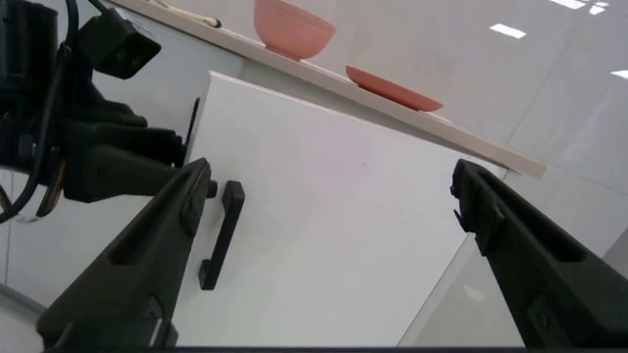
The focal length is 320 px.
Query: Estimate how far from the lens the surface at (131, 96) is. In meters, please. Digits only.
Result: 0.517
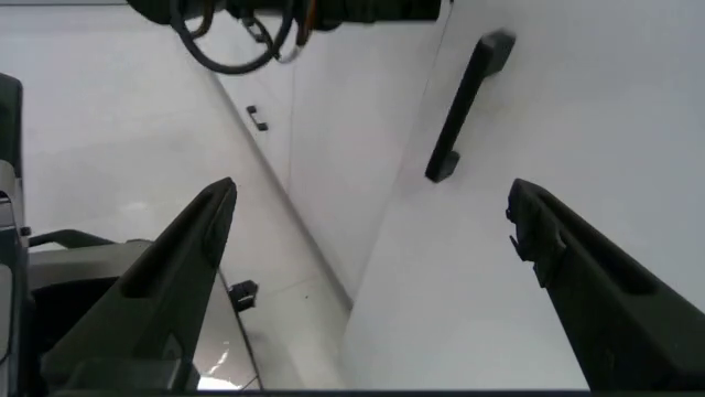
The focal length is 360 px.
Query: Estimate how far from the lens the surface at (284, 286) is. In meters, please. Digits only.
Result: 0.805
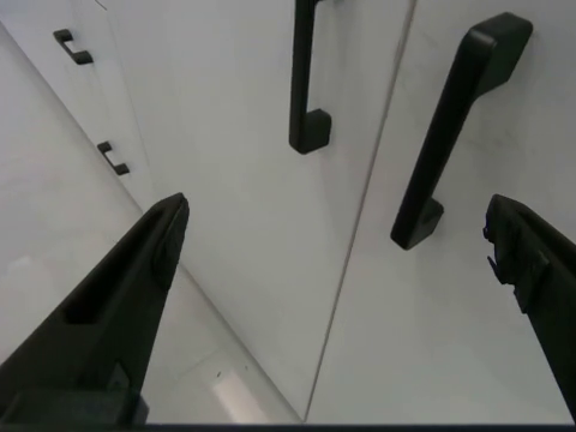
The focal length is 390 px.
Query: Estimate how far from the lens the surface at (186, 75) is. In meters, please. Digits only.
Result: 0.340
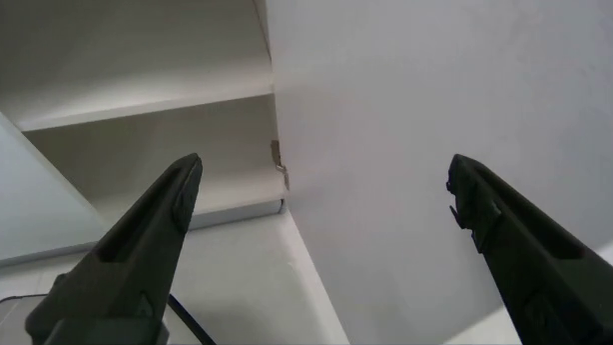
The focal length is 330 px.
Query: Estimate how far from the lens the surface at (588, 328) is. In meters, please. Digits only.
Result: 0.062
